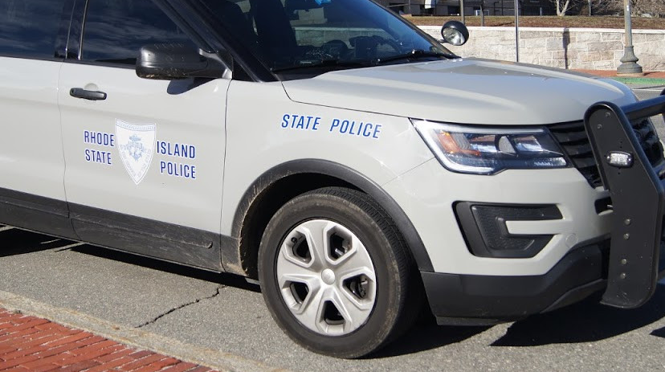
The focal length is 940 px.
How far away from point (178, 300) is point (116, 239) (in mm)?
494

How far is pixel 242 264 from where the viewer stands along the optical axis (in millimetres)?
4716

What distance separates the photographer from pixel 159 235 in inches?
197

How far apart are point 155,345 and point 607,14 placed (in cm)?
4368

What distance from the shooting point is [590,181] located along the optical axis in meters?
4.00

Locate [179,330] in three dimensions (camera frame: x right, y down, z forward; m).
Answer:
(-0.78, 0.74, 4.82)

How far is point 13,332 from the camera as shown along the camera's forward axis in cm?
466

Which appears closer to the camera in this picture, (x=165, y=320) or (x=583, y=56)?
(x=165, y=320)

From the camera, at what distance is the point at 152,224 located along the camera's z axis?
5.01 m

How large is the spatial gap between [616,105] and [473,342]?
1.34 meters

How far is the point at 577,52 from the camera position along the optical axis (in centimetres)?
2601

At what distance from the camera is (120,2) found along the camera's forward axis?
5.28 meters

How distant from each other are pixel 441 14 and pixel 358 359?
122ft

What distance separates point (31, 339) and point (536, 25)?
25263mm

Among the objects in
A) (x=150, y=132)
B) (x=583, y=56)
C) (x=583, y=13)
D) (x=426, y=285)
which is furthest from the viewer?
(x=583, y=13)

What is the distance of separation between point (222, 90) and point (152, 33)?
69cm

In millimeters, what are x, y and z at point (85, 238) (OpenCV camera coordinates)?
(-1426, 301, 5427)

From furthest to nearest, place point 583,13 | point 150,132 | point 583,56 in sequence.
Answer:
point 583,13 > point 583,56 > point 150,132

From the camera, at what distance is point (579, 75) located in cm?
491

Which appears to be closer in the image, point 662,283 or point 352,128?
point 352,128

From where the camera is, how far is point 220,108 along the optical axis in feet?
15.3

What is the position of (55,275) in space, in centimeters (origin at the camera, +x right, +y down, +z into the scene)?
(-175, 56, 595)
